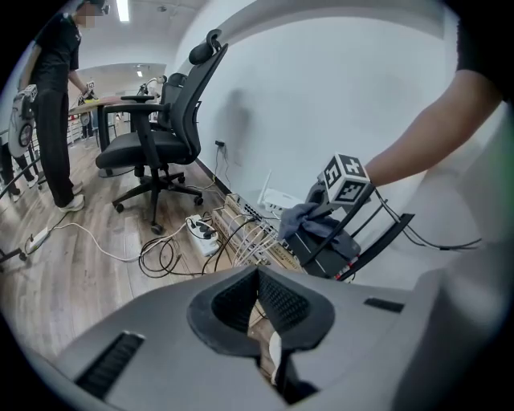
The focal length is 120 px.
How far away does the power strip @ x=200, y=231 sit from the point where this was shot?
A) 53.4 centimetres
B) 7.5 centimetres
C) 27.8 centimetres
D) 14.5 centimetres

A

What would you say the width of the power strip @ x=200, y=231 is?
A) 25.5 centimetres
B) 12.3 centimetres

B

